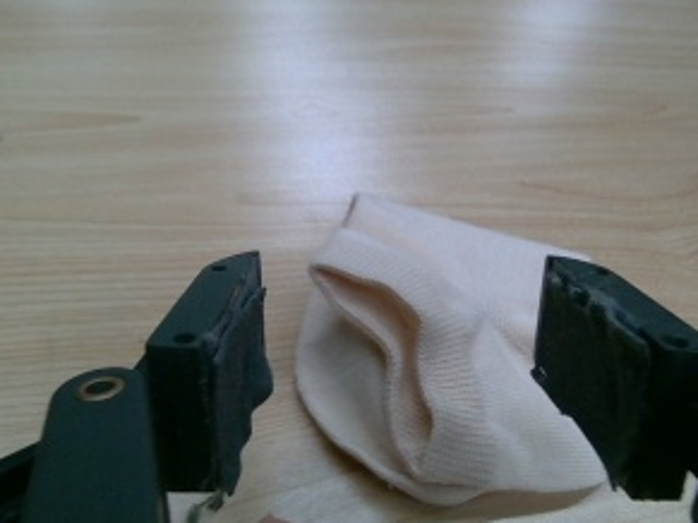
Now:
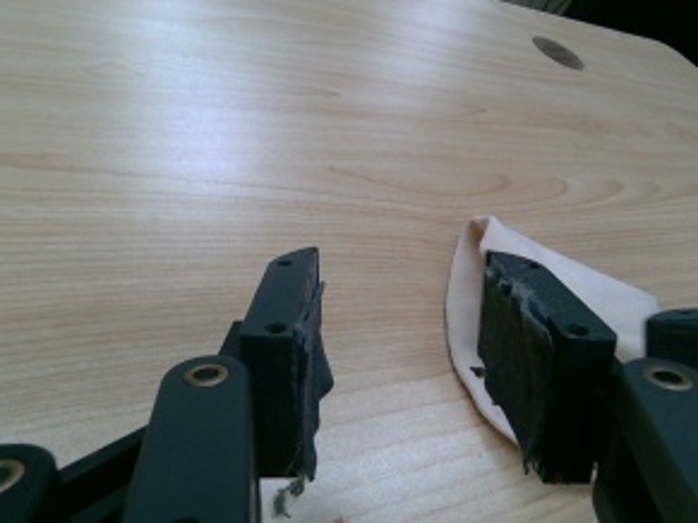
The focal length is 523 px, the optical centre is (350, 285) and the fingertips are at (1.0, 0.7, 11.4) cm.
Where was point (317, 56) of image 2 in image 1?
[481, 74]
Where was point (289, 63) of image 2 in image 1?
[449, 85]
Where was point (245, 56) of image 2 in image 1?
[398, 83]
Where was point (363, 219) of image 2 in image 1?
[562, 231]
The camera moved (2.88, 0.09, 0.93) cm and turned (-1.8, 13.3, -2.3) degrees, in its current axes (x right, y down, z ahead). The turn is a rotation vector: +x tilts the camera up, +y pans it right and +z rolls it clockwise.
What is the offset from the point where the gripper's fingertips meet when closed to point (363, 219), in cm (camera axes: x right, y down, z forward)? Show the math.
Same point in image 1: (562, 231)
Lens distortion: small
Corrected for the turn = (562, 231) rotated by (1.8, -13.3, 2.3) degrees = (433, 224)
Disparity in x = 433 - 363 = 70 px
Pixels from centre = 433 - 350 = 83 px
Depth = (focal length * move right - pixels from centre * move ahead) / disparity = (523 * 2.88 - 83 * 0.93) / 70 = (1506.24 - 77.19) / 70 = 1429.05 / 70 = 20.4 cm
Right of the camera = (x - centre x) * depth / focal length = (363 - 350) * 20.4 / 523 = 0.5 cm
Down from the camera = (y - centre y) * depth / focal length = (219 - 285) * 20.4 / 523 = -2.6 cm
Offset = (right, down, depth) - fingertips = (0.5, -2.6, 20.4) - (1.0, 0.7, 11.4) = (-0.5, -3.3, 9.0) cm
Between the fingers? no
